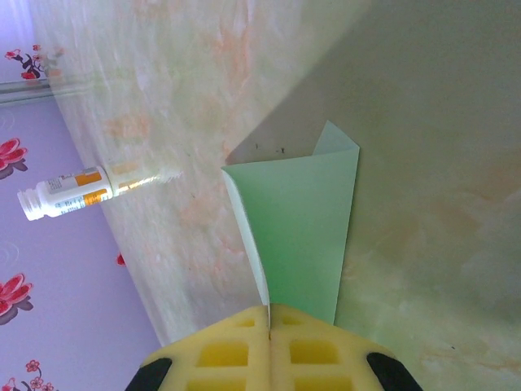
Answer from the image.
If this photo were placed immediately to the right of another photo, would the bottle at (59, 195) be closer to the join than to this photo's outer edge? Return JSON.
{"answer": "yes"}

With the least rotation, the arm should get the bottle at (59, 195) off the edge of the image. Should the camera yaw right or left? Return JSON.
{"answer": "right"}

